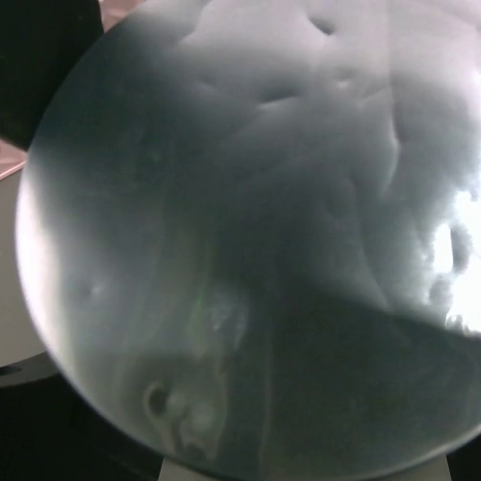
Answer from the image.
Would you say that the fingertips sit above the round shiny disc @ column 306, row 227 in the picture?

no

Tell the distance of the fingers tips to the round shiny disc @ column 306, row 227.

about 9.6 centimeters

